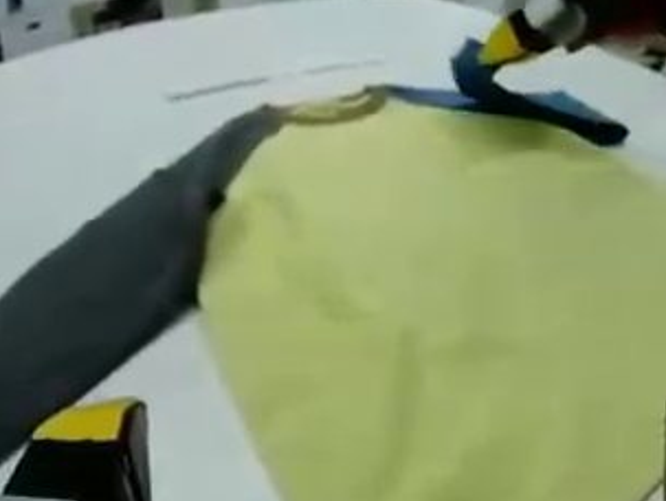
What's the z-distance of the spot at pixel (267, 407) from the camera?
19.8cm.
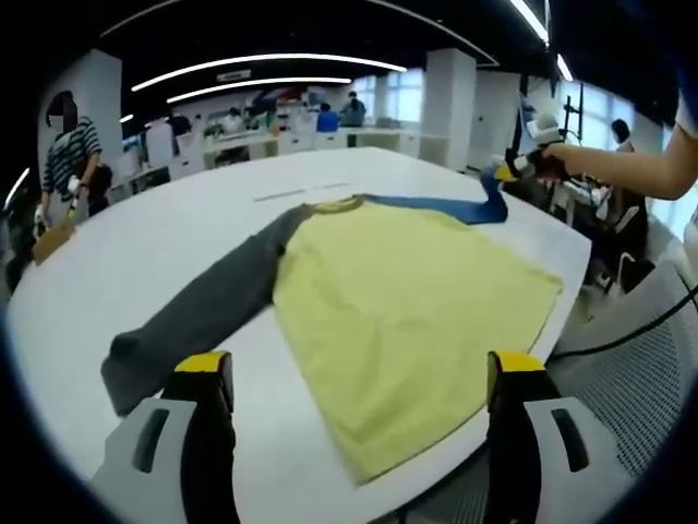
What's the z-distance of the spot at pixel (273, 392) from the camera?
15.4cm.
